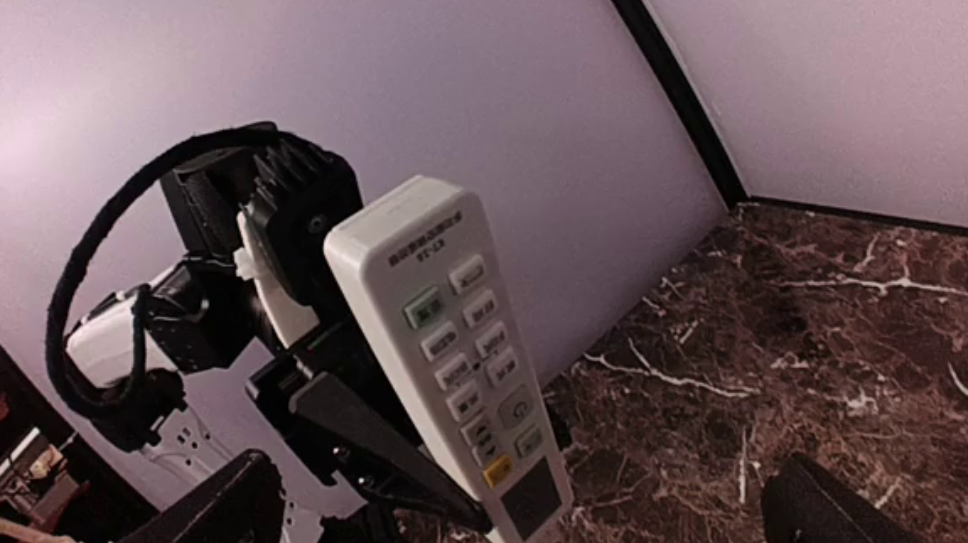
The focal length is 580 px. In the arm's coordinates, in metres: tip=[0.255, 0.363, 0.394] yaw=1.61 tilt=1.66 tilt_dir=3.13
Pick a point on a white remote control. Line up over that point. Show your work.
White remote control: pixel (414, 262)
Going straight down, the gripper lands: below the image
Gap right in the image ≈ -0.008 m
Gap up in the image ≈ 0.044 m
Image right, in the arm's axes = (cos(yaw), sin(yaw)) = (cos(1.61), sin(1.61)) = (-0.039, 0.999)
Image up, in the arm's axes = (-sin(yaw), cos(yaw)) = (-0.999, -0.039)
Move = gap right × image right + gap up × image up = -0.008 × (-0.039, 0.999) + 0.044 × (-0.999, -0.039) = (-0.044, -0.010) m
New position = tip + move = (0.255, 0.363) + (-0.044, -0.010) = (0.211, 0.353) m
Distance to move = √((-0.044)² + (-0.010)²) = 0.045 m
Lined up before the move (within 0.02 m)? 0.045 ≥ 0.02, so no
